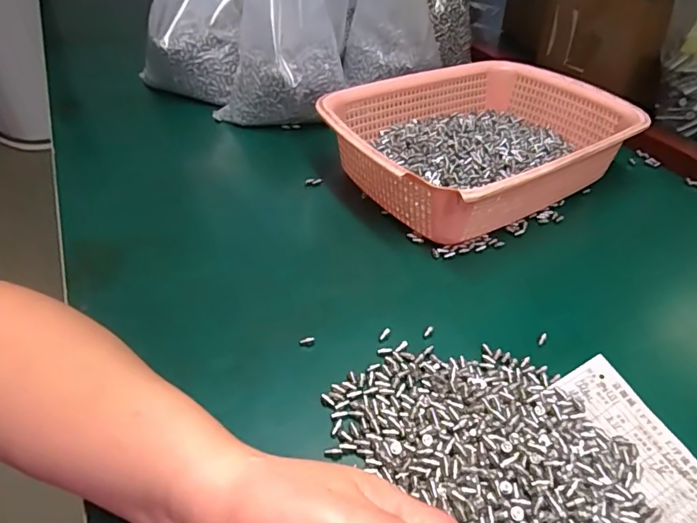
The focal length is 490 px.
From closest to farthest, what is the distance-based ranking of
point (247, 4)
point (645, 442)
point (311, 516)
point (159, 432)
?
point (311, 516) < point (159, 432) < point (645, 442) < point (247, 4)

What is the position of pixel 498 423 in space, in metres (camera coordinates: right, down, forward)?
(0.087, 0.094, 0.276)

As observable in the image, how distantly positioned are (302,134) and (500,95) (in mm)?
249

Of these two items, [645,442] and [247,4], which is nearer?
[645,442]

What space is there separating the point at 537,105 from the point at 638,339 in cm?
29.0

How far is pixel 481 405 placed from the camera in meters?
0.286

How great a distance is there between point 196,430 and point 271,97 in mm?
415

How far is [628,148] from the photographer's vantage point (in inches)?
21.68

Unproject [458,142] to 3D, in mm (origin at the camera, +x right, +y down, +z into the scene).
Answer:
(112, -121, 485)

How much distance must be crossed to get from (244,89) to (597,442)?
485mm

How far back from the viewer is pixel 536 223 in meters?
0.450

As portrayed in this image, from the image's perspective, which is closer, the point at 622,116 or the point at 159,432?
the point at 159,432

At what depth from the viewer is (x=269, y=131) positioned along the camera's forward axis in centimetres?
58.7

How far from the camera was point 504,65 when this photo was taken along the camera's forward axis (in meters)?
0.569

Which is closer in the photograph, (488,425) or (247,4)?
(488,425)

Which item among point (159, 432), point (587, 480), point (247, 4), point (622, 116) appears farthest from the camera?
point (247, 4)

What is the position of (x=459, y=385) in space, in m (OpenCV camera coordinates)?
(0.070, 0.078, 0.300)

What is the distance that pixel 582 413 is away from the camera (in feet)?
0.957

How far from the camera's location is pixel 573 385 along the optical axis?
0.307 meters

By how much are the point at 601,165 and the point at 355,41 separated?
13.76 inches

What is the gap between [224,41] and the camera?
59.0 cm

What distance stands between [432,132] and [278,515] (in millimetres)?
422

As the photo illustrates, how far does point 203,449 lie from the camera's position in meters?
0.210
